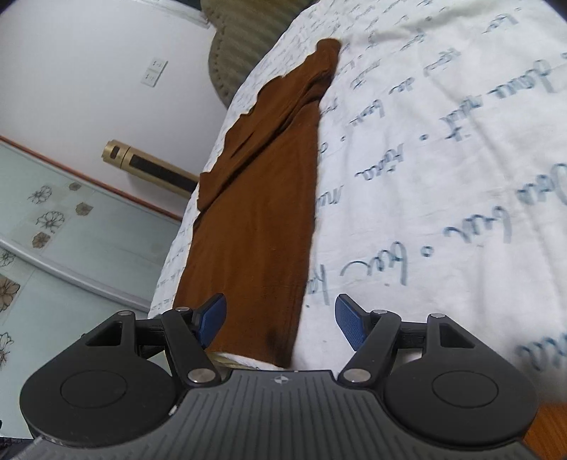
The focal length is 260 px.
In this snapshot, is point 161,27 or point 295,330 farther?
point 161,27

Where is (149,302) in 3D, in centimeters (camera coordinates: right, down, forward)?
(-54.2, 25.5, 93.5)

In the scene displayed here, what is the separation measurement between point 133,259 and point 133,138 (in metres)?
0.740

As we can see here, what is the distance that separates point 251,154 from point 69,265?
899 millimetres

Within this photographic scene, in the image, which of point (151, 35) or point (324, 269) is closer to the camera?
point (324, 269)

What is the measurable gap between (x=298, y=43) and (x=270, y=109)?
28.3 cm

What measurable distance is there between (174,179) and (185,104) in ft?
1.503

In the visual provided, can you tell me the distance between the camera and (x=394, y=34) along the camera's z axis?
22.0 cm

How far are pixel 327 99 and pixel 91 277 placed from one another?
3.369 feet

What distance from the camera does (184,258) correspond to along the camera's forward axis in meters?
0.600

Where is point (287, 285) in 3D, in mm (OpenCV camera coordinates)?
(1, 37, 207)

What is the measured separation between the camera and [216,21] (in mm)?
1049

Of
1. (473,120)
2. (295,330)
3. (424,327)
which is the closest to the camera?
(424,327)

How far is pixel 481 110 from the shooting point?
0.110 meters

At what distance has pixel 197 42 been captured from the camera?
1.121 metres

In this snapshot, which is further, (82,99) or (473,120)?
(82,99)

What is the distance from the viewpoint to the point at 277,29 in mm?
1146

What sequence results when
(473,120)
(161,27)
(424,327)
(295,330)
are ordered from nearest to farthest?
(424,327), (473,120), (295,330), (161,27)

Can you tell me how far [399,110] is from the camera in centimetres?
17.1

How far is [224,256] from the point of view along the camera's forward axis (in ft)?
1.179

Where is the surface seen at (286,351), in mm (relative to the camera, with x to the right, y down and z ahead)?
(1, 81, 179)

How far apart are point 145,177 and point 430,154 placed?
1.371m

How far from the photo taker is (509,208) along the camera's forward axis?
88 millimetres
